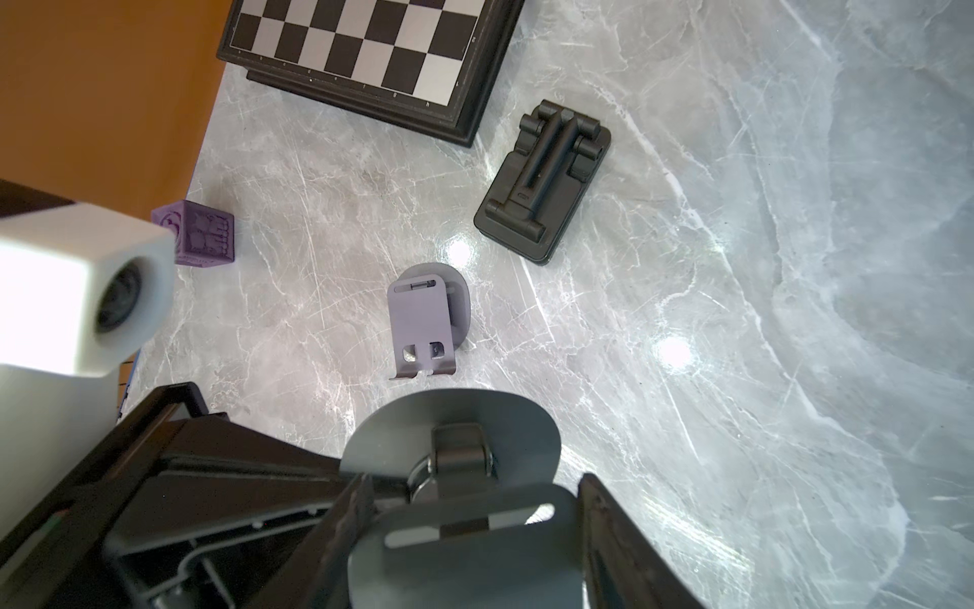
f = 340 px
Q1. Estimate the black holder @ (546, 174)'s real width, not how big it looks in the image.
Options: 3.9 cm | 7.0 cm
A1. 7.0 cm

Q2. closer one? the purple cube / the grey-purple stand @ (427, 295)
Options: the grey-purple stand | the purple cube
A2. the grey-purple stand

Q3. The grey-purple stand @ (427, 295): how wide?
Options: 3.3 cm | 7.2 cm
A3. 7.2 cm

